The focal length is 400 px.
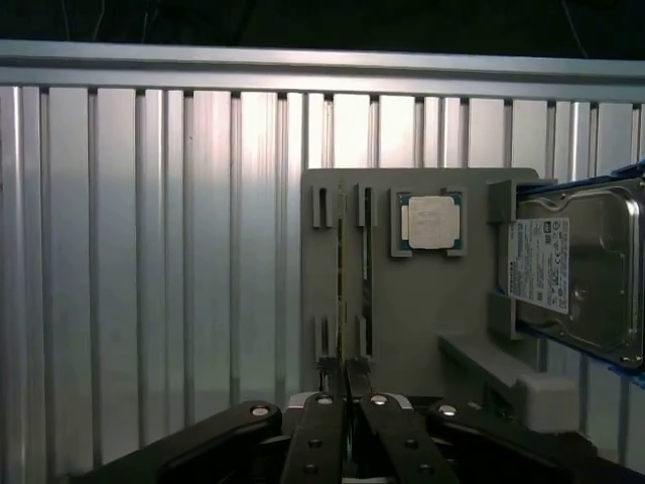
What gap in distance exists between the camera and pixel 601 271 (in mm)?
222

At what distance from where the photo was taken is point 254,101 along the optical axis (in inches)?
13.31

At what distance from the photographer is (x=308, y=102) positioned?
0.34 metres

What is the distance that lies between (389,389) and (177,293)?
19.9cm

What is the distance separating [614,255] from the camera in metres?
0.21

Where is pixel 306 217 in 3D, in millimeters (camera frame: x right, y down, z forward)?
(-12, -25, 338)

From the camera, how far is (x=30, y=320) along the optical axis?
1.099ft

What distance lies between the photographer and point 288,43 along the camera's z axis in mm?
1127

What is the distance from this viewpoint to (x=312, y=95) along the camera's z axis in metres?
0.34

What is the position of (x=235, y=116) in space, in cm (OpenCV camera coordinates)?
(-7.4, -11.2, 34.1)

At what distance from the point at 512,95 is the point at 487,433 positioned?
33.9 centimetres

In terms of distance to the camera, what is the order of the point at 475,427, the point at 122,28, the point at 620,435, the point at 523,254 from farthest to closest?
the point at 122,28, the point at 620,435, the point at 523,254, the point at 475,427

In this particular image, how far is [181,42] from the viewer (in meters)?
1.13

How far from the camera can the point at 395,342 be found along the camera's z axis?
1.115ft

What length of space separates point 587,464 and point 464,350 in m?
0.23

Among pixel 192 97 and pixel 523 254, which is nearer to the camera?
pixel 523 254

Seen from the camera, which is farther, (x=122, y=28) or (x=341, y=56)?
(x=122, y=28)

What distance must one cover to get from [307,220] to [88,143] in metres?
0.20

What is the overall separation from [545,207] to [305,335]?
209 mm

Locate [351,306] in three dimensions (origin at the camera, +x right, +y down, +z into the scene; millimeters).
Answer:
(25, 50, 338)

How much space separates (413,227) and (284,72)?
17.2cm

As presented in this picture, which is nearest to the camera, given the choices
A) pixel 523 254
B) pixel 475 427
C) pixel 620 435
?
pixel 475 427
